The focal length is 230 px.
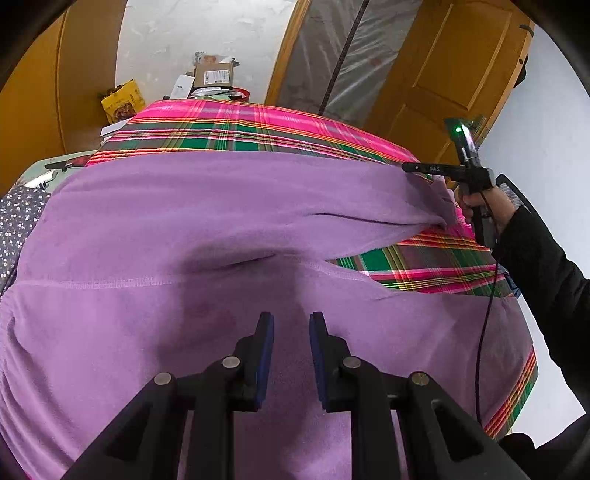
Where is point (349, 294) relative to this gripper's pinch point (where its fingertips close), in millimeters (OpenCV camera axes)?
(46, -6, 46)

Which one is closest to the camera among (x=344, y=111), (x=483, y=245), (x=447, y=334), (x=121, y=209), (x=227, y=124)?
(x=121, y=209)

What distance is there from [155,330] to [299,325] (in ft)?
0.299

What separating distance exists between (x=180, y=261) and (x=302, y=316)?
0.093 m

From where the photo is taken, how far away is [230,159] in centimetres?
24.9

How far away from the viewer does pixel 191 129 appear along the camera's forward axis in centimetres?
30.0

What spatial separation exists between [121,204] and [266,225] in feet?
0.465

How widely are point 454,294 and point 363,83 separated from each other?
5.702 feet

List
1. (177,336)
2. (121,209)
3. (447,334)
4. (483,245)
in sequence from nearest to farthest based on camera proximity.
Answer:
(177,336) < (121,209) < (447,334) < (483,245)

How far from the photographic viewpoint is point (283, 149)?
32.1cm

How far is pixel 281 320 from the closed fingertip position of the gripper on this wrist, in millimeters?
9

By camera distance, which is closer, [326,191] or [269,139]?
[326,191]

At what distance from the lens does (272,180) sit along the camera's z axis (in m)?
0.237

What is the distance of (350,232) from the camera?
209 mm

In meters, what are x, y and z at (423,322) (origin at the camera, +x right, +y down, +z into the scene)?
(0.123, 0.060, 0.183)

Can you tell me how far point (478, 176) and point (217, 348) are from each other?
38.0 cm

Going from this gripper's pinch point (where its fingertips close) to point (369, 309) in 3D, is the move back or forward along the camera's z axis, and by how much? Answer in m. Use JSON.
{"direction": "forward", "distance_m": 0.045}

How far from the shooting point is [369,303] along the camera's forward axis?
0.179 metres

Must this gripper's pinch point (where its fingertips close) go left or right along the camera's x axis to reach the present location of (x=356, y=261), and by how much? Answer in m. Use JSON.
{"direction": "right", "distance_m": 0.063}

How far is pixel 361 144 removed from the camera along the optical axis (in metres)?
0.470

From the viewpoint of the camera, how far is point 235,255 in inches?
6.36

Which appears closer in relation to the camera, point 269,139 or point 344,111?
point 269,139

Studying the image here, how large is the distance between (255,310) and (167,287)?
0.062 metres

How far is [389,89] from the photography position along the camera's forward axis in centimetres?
118.7

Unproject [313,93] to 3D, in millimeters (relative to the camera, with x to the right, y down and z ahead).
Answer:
(148, -1189, 1308)

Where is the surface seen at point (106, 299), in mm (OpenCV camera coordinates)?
(-125, 27, 111)

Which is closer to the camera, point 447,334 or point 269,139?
point 447,334
